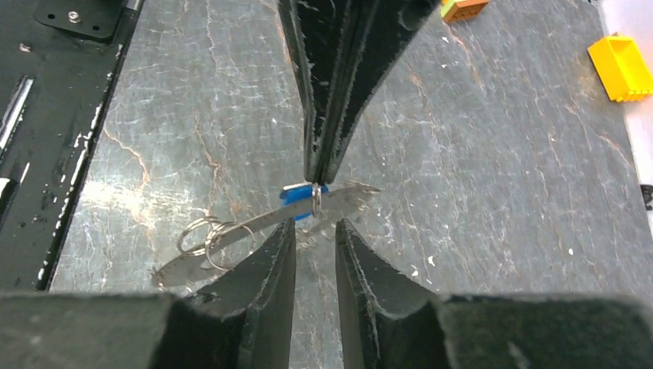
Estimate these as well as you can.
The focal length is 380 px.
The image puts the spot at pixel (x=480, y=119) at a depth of 20 inches.
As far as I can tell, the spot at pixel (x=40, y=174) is 13 inches from the camera.
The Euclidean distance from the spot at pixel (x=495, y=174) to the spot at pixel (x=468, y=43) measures 8 inches.
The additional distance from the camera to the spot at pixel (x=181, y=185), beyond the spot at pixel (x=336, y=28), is 10 inches.
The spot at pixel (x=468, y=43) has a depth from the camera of 22 inches.
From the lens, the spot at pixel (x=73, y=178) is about 13 inches away.
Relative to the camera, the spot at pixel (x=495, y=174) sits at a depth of 19 inches.
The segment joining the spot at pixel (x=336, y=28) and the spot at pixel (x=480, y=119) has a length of 18 inches.
